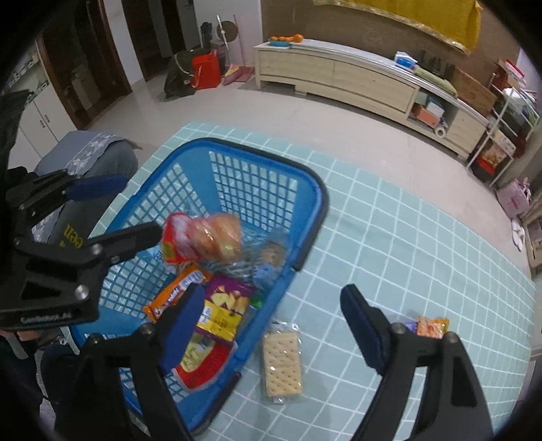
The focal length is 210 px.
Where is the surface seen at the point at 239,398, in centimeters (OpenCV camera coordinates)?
(-4.1, 20.7, 19.3)

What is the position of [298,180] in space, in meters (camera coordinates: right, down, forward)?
(0.024, -0.046, 0.189)

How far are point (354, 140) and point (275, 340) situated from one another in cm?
111.6

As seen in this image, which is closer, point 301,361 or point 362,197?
point 301,361

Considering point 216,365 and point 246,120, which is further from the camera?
point 246,120

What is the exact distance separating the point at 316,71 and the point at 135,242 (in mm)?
1454

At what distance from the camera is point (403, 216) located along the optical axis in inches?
11.98

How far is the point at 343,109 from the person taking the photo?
1.176 m

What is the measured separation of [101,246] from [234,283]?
15.7 cm

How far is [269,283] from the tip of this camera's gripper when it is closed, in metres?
0.078

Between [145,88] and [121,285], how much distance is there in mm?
2708

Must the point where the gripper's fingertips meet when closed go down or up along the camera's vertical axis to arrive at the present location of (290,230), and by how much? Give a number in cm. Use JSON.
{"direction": "up", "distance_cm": 3.6}

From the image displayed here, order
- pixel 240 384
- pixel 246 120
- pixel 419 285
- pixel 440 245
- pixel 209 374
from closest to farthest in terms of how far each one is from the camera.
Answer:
pixel 209 374 < pixel 240 384 < pixel 419 285 < pixel 440 245 < pixel 246 120

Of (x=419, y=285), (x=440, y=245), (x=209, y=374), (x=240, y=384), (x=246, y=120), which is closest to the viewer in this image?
(x=209, y=374)

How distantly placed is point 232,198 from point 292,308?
0.162m

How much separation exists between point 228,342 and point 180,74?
6.008ft

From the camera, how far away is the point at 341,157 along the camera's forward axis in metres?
0.967

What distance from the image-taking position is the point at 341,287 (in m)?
0.259

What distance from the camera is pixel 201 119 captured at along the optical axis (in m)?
1.191

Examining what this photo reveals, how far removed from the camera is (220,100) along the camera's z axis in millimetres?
1297

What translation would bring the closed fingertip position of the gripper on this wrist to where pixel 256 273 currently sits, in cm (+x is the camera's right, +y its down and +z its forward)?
(-1.7, 0.7, 7.8)

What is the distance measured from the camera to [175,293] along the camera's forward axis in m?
0.217

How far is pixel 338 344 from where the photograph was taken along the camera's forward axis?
0.224m

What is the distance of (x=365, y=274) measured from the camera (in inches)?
10.41

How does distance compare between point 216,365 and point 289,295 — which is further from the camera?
point 289,295

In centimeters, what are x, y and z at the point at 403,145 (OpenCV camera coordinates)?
(80.0, -51.8, 101.9)

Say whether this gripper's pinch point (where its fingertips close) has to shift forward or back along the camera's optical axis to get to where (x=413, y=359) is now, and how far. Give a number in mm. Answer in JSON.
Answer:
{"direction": "back", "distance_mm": 79}
